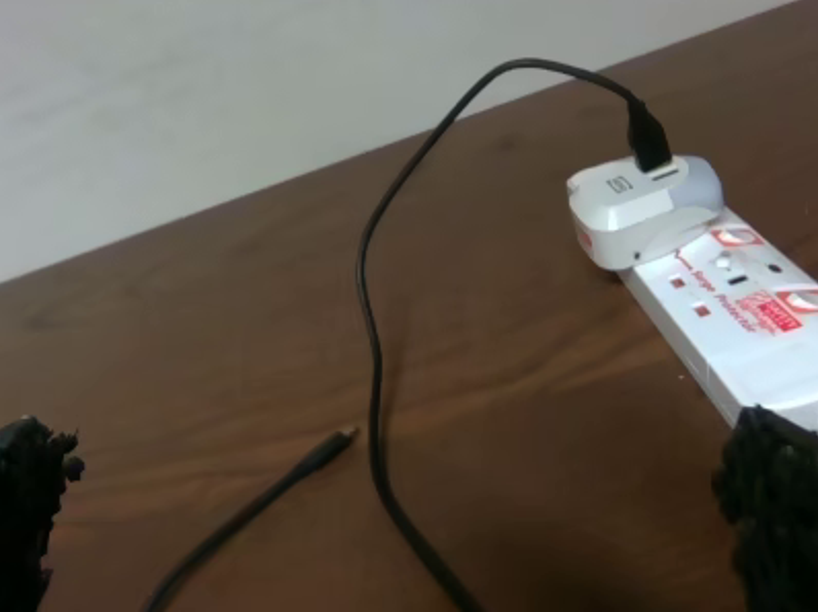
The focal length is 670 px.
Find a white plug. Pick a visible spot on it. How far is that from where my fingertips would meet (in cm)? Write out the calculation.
Where the fingertips would meet: pixel (374, 484), depth ≈ 9.5 cm
White plug: pixel (644, 212), depth ≈ 33.0 cm
Forward = object depth - fingertip depth = 33.0 - 9.5 = 23.5 cm
Right of the fingertips ≈ 13.3 cm
Down from the fingertips ≈ -4.8 cm
Straight-line distance = sqrt(forward^2 + right^2 + down^2) = sqrt(23.5^2 + 13.3^2 + (-4.8)^2) = 27.4 cm
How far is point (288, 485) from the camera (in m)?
0.32
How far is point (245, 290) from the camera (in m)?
0.50
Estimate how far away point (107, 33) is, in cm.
56.0
